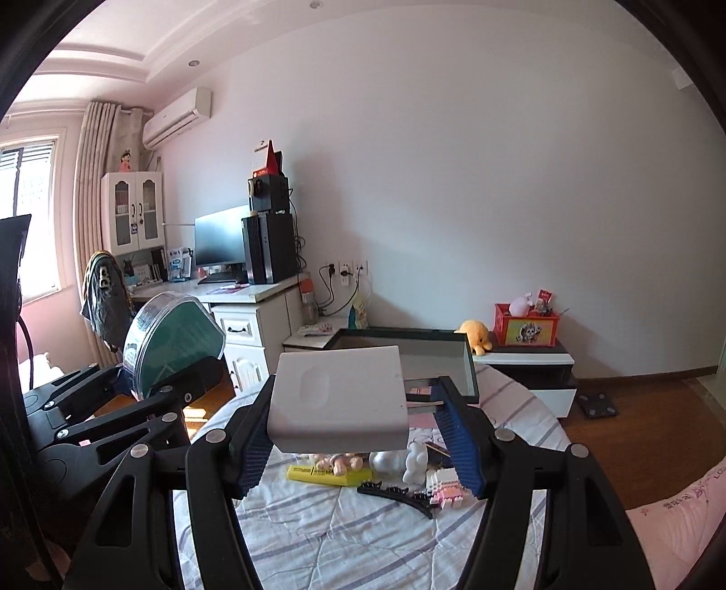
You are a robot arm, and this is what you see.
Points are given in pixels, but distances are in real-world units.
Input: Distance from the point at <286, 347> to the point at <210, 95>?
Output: 6.7ft
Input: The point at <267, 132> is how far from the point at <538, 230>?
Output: 5.6ft
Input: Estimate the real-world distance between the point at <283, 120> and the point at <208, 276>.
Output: 3.8ft
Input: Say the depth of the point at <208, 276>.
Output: 5.8ft
